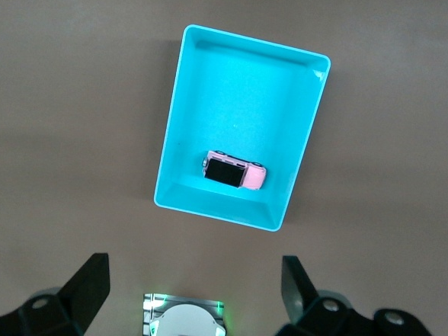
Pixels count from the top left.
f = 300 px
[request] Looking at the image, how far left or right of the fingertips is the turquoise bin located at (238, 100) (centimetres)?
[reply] right 5.7 cm
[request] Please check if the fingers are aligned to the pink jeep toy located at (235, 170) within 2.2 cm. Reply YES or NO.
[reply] NO
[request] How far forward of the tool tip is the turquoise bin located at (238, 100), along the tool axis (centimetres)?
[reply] 43.1 cm
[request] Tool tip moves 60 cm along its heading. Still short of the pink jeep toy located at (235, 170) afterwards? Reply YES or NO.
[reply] NO
